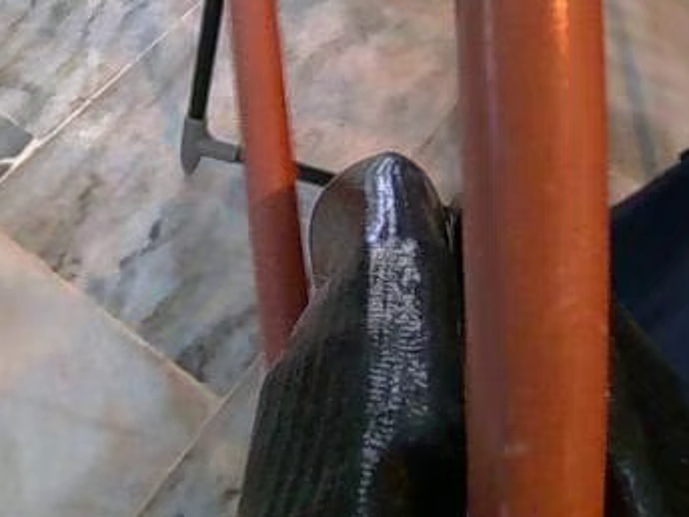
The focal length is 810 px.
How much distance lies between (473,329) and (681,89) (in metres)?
1.024

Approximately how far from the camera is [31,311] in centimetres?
75.6

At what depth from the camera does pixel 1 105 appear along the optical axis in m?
0.823

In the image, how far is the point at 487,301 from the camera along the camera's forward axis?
0.056 metres

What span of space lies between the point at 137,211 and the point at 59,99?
5.96 inches

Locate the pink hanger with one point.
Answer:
(523, 113)

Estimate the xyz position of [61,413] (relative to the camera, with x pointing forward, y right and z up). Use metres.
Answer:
(0.728, -0.246, -0.134)

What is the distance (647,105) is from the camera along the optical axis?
0.953 metres

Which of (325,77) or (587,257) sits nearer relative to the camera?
(587,257)

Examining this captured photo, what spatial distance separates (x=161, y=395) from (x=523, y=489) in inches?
28.38

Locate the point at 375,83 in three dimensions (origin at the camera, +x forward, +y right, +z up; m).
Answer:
(0.903, 0.035, 0.197)

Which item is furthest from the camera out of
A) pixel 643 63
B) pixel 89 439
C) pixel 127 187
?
pixel 643 63

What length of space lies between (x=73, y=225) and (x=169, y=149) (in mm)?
122

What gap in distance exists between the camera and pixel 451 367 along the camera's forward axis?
64mm

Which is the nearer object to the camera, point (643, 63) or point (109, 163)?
point (109, 163)

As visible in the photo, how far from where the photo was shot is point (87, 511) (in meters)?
0.705

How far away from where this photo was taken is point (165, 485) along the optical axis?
0.722 metres

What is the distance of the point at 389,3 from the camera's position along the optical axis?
947mm
